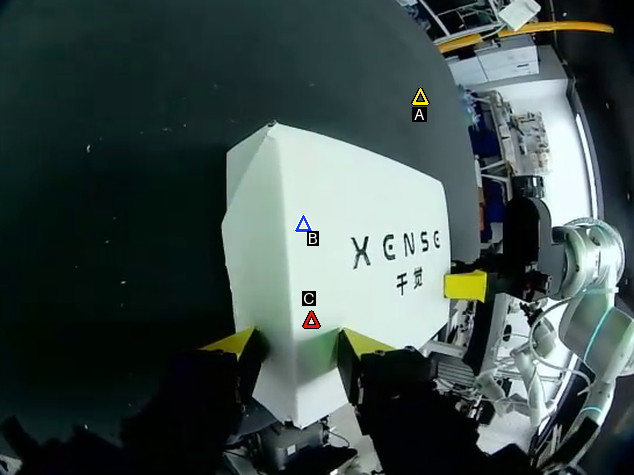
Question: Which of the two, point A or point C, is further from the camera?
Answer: point A

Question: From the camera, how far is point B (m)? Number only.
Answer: 0.098

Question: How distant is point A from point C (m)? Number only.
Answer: 0.367

